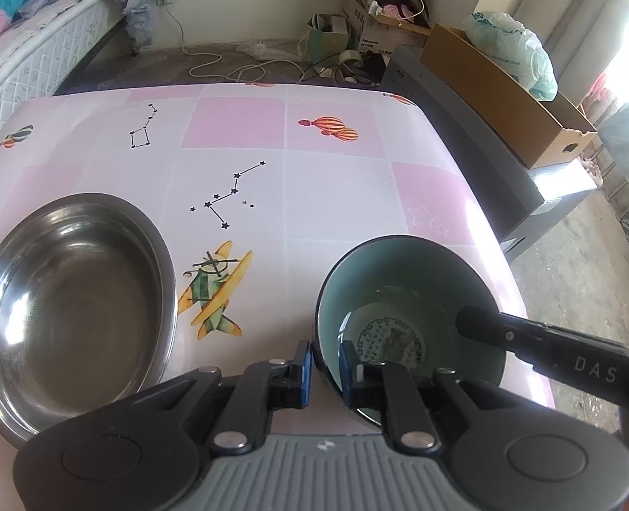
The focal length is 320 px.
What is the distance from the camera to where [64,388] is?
0.148 m

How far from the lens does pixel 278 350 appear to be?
0.638ft

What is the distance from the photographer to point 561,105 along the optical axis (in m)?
0.543

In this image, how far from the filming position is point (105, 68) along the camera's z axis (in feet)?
3.602

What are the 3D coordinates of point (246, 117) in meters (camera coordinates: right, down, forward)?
(-0.072, -0.145, 0.306)

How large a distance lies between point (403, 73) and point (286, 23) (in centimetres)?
93.7

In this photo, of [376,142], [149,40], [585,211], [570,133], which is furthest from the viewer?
[585,211]

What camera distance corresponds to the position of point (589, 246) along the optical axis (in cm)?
108.8

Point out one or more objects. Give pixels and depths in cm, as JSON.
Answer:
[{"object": "worktop", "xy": [343, 196], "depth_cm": 26.8}, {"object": "teal bowl", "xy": [407, 311], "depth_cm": 18.6}]

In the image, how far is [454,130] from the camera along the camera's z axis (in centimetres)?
62.9

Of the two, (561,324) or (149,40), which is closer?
(561,324)

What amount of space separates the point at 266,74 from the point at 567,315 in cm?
150.7

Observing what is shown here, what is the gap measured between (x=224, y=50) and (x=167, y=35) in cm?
32.7

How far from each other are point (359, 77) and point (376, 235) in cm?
107.9

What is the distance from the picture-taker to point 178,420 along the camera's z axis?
6.2 centimetres

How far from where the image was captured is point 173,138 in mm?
278

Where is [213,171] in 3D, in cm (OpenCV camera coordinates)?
(-8.8, -7.4, 26.1)

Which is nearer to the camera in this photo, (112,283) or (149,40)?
(112,283)
